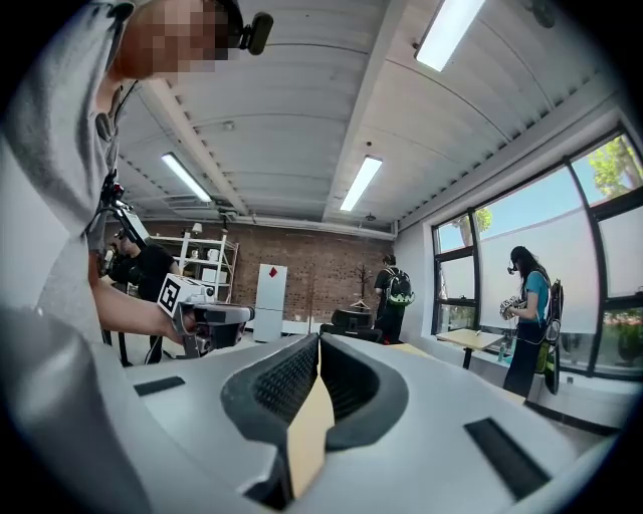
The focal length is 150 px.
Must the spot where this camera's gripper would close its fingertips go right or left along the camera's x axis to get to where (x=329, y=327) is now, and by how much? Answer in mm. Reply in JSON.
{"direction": "right", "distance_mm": 75}

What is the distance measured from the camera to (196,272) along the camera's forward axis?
2.946 meters

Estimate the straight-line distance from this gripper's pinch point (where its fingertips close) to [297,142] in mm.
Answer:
2133

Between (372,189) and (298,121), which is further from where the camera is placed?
(372,189)

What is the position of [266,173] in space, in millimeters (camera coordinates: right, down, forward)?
(-864, -1405, 2170)

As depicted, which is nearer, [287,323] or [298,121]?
[298,121]

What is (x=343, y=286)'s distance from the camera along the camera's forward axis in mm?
3461

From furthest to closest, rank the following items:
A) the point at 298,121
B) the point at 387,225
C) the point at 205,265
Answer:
1. the point at 387,225
2. the point at 205,265
3. the point at 298,121

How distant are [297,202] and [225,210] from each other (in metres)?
1.645

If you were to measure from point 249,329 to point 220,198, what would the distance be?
297.1cm

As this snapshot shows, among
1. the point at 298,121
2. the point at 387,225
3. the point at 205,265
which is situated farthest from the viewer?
the point at 387,225

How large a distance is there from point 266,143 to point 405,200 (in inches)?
97.75

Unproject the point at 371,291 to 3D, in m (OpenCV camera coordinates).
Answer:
(1.200, 0.740, 3.472)

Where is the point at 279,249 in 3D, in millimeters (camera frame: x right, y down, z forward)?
(-939, -255, 3422)

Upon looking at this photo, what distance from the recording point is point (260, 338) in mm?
2531

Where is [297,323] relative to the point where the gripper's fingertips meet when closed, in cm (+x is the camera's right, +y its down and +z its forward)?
(-49.3, 133.8, 307.6)

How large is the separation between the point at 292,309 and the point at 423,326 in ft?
8.743

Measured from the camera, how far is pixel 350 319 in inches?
43.58

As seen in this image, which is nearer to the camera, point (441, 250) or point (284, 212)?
point (441, 250)

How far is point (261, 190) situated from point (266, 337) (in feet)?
9.133

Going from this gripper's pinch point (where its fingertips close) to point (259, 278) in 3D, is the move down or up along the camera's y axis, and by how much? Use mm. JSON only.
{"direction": "down", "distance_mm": 279}

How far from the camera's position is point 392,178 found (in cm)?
203.5

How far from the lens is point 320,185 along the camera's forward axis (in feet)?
7.949

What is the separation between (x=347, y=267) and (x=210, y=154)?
3388mm

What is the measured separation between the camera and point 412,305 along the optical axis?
271.9cm

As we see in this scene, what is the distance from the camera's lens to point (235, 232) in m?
3.362

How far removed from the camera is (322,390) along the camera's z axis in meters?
0.560
